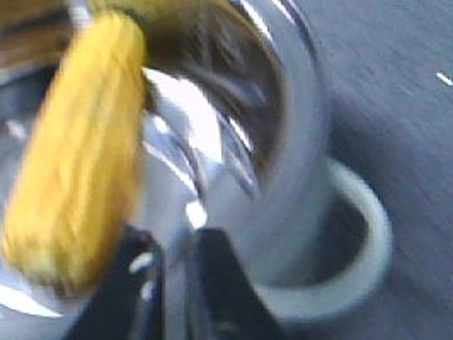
Q1. Width of the corn at <77, 187> please.
1: 53 mm
2: 100 mm
A1. 1

Q2. How far is the corn at <77, 187> from me, looking through this camera?
1: 632 mm
2: 205 mm
3: 360 mm
A2. 3

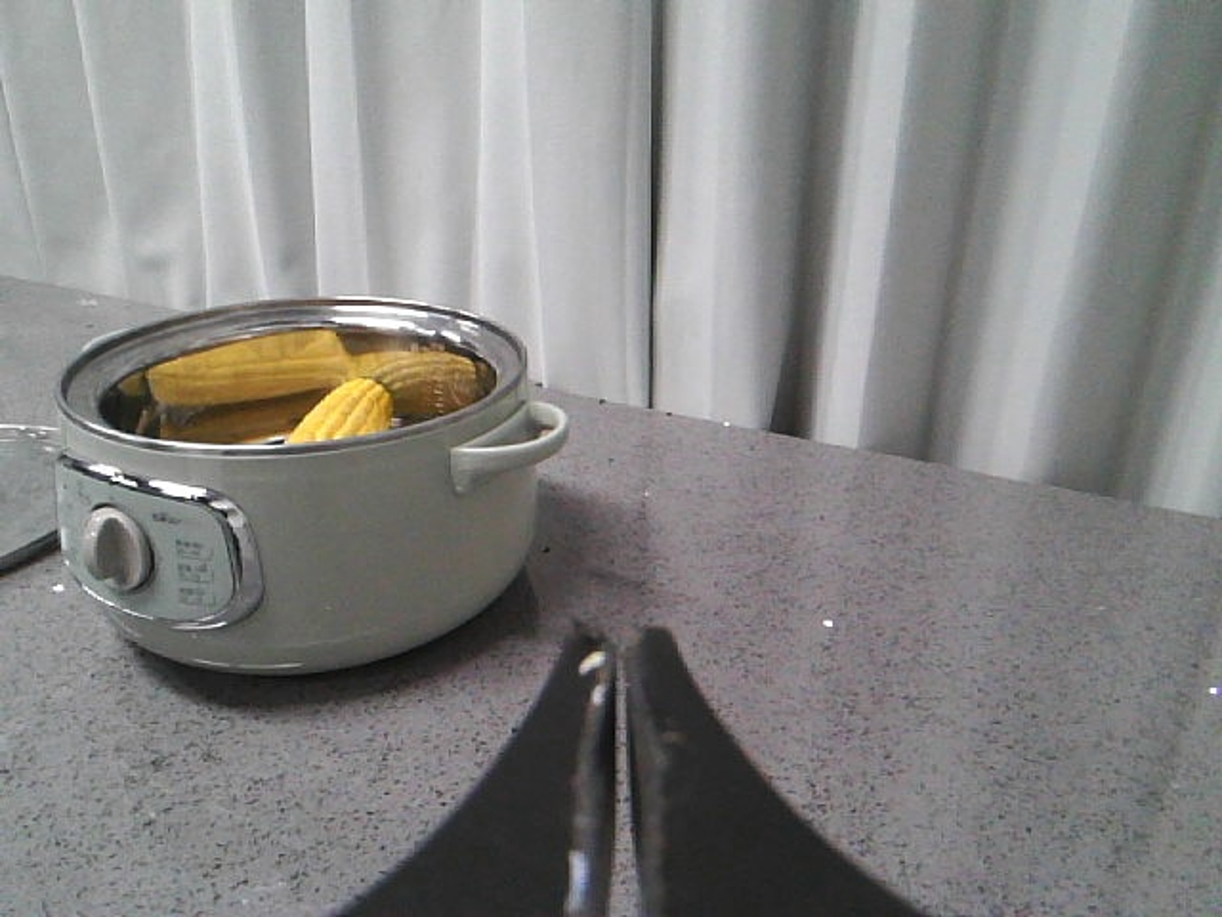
Q3. How far is the corn at <291, 362> from me, looking through this camera?
1: 337 mm
2: 608 mm
A3. 2

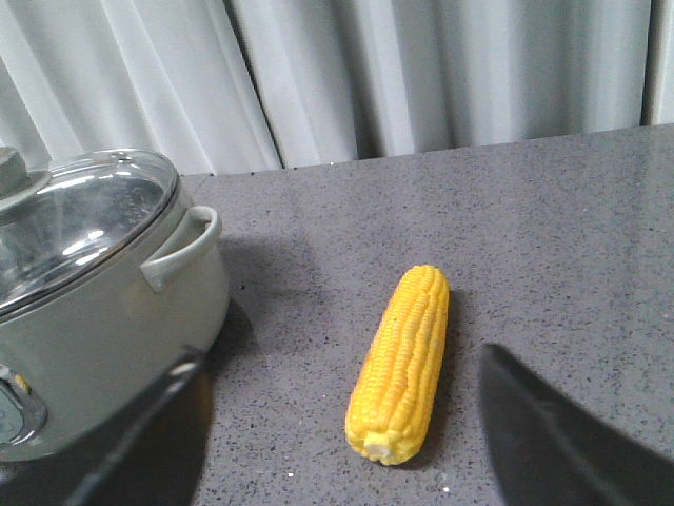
Q4. How far is the corn from me, looking through this camera?
1: 566 mm
2: 295 mm
A4. 2

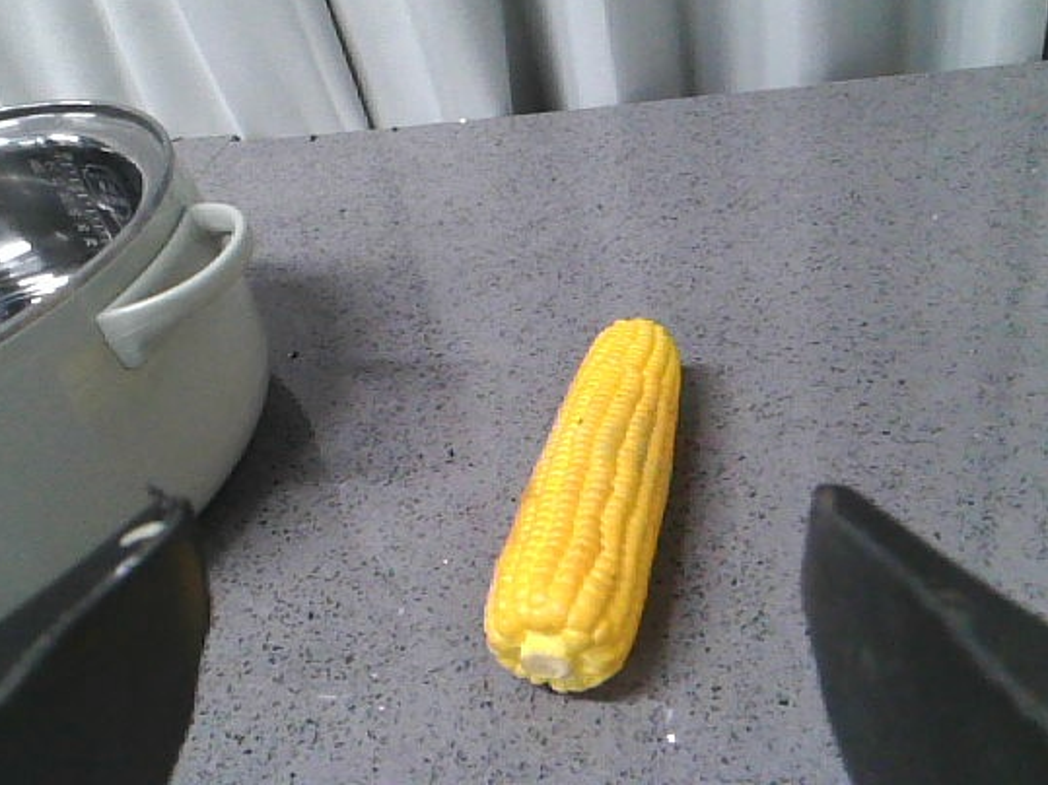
Q5. How far is the corn at <564, 601> from me, looking through this camera?
1: 290 mm
2: 154 mm
A5. 1

